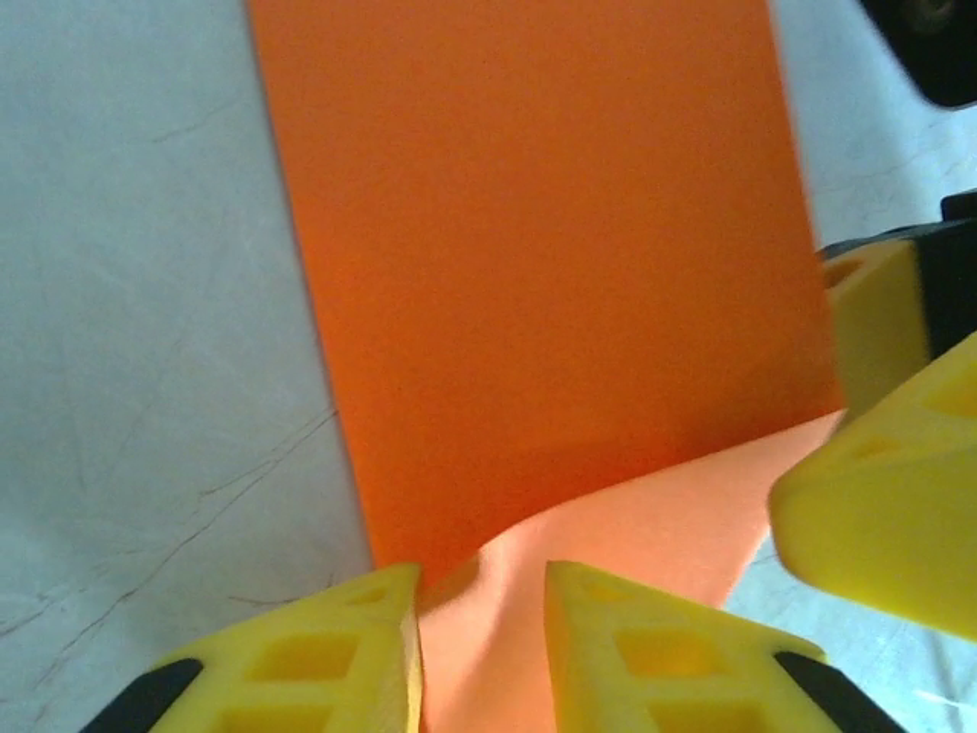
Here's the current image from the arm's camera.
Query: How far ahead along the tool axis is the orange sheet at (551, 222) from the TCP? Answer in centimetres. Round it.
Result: 4 centimeters.
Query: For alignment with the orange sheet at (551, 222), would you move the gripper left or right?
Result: Right.
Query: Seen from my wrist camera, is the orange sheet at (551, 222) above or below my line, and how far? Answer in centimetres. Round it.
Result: Up 5 centimeters.
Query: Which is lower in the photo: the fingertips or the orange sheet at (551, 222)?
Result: The fingertips.
